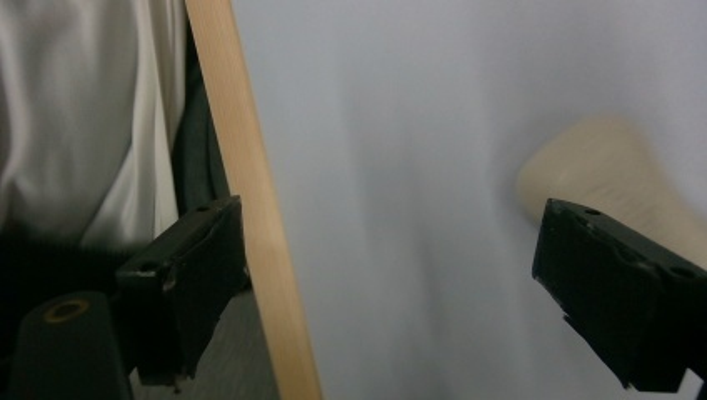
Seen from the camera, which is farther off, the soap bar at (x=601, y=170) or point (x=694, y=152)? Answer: That's point (x=694, y=152).
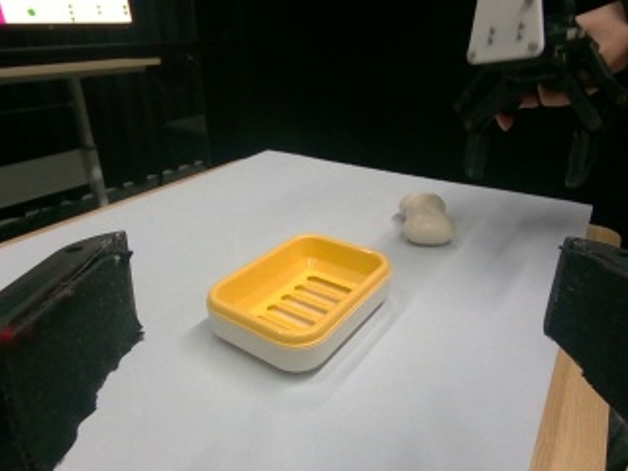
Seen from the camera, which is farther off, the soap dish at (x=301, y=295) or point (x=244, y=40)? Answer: That's point (x=244, y=40).
